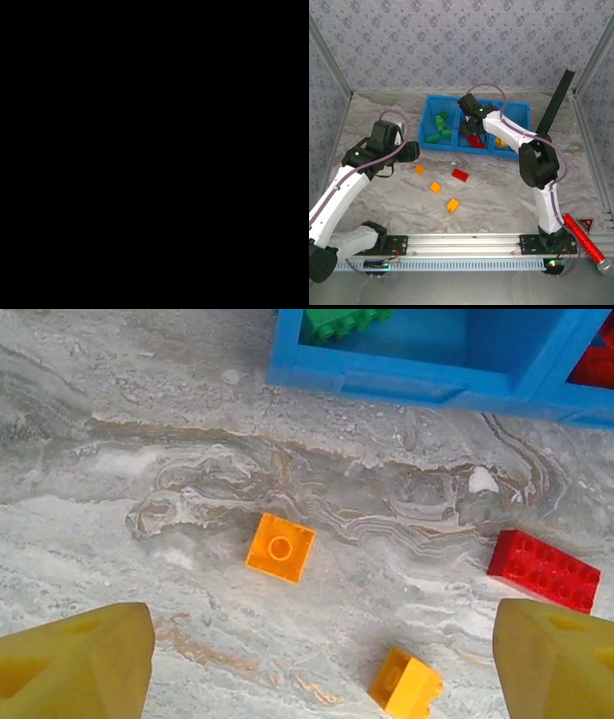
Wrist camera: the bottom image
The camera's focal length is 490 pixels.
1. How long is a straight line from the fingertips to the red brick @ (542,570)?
10.0in.
